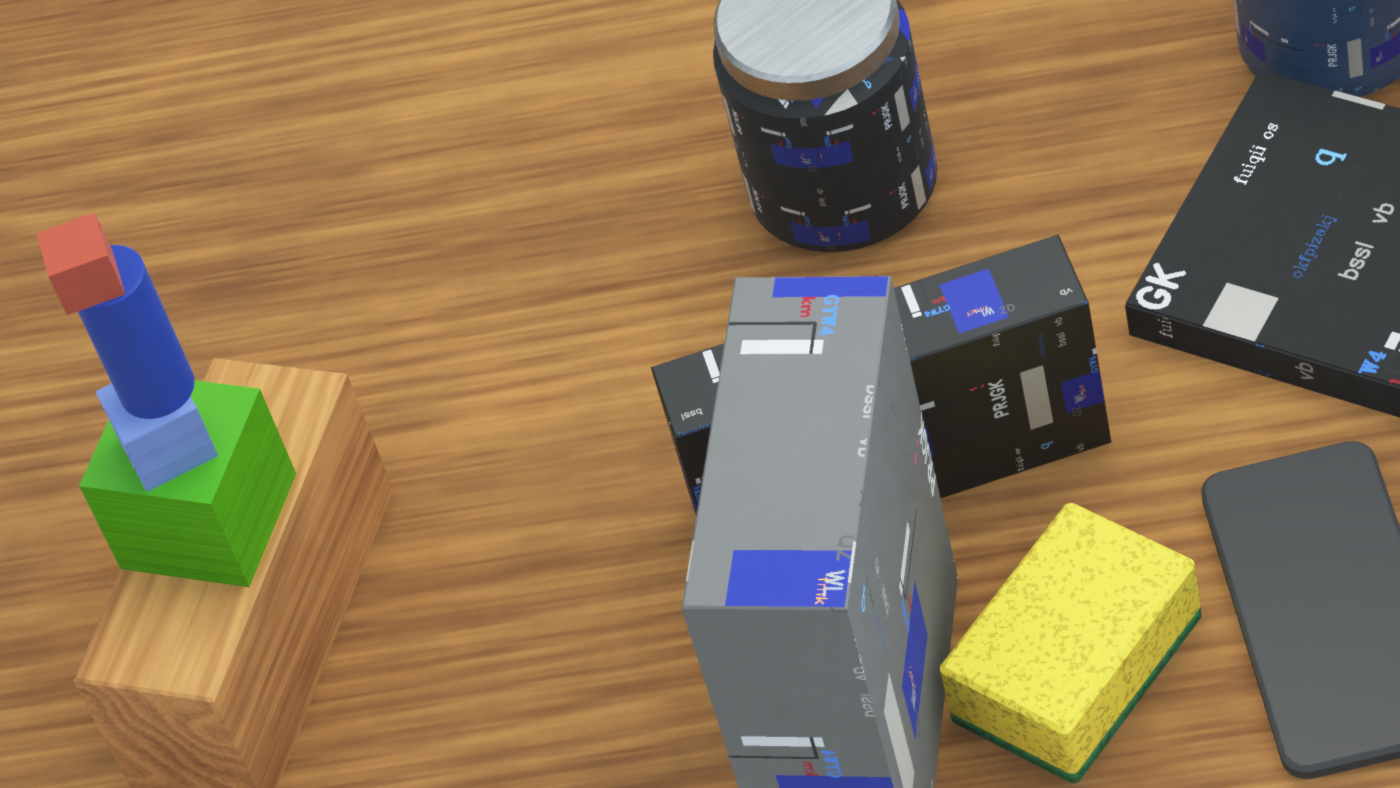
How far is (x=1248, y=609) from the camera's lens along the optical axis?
5.146ft

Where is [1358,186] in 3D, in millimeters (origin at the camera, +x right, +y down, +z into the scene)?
(272, -86, 1671)

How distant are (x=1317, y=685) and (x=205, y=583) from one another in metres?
0.431

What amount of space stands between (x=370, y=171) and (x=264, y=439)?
26.6 cm

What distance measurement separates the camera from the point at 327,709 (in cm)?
162.8

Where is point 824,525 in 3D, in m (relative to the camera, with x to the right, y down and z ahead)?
(0.043, 0.045, 1.398)

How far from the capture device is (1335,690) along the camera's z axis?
5.050ft

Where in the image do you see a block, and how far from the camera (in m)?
[202,502], 1.527 m

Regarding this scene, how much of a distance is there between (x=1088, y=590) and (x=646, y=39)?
39.9cm

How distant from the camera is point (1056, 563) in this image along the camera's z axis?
156.2 centimetres

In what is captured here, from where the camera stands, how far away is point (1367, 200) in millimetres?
1666

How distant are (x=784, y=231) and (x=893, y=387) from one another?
265mm

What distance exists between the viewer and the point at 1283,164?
1.686 meters

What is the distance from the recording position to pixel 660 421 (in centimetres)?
168.8

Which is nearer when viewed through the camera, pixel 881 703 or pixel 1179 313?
pixel 881 703

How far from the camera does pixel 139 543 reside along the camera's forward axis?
5.135ft

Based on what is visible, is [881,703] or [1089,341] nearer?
[881,703]

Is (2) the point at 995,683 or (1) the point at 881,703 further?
(2) the point at 995,683
